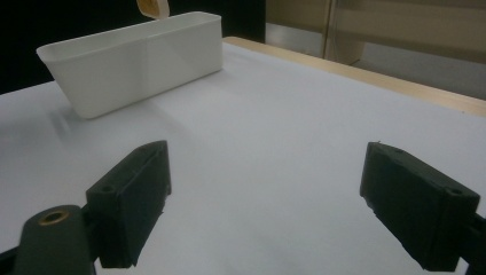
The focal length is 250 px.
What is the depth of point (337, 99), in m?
0.37
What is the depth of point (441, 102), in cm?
38.3
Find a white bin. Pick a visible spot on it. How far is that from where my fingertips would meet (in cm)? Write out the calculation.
Where the fingertips would meet: pixel (262, 151), depth ≈ 11.2 cm
White bin: pixel (117, 65), depth ≈ 35.5 cm
Forward = object depth − fingertip depth = 35.5 − 11.2 = 24.3 cm
Right of the fingertips ≈ -18.8 cm
Down from the fingertips ≈ -10.9 cm
Total distance = √(forward² + right² + down²) = √(24.3² + (-18.8)² + (-10.9)²) = 32.6 cm
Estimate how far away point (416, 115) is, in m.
0.33
